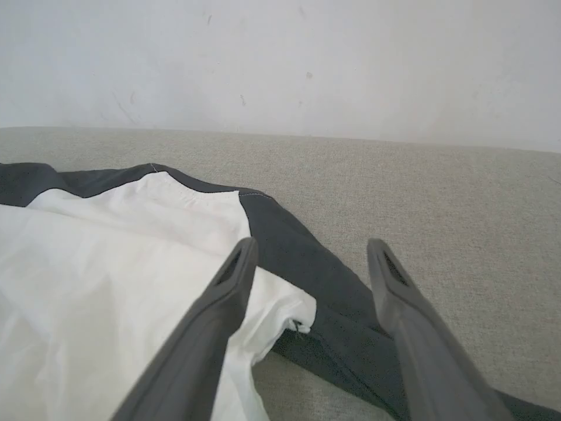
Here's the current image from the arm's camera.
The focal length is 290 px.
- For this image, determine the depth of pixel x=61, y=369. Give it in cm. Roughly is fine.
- 19 cm
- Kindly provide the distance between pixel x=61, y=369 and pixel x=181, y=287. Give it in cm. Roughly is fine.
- 8 cm
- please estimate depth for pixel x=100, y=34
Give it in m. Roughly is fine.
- 0.52 m
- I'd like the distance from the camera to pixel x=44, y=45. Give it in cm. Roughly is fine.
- 56 cm
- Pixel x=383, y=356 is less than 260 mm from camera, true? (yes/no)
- yes
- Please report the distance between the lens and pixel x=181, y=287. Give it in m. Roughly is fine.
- 0.22 m
